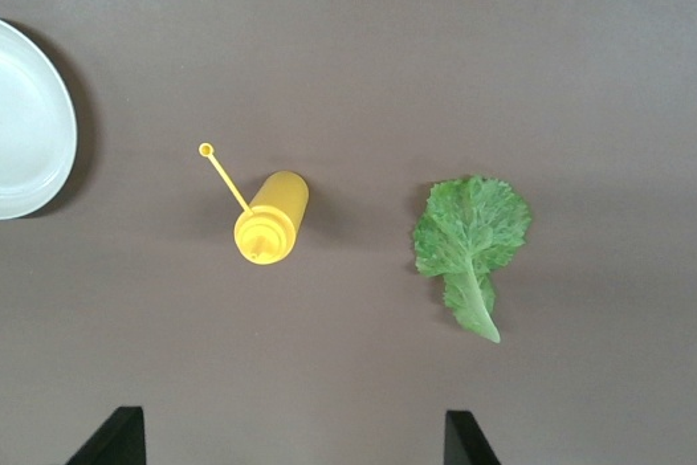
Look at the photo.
Seen from the camera, which direction should I sweep my arm to get from the lettuce leaf over to the yellow squeeze bottle at pixel 269,220: left or right? Answer: left
In the camera image, which one lacks the other on its right side: the yellow squeeze bottle at pixel 269,220 or the lettuce leaf? Answer: the lettuce leaf
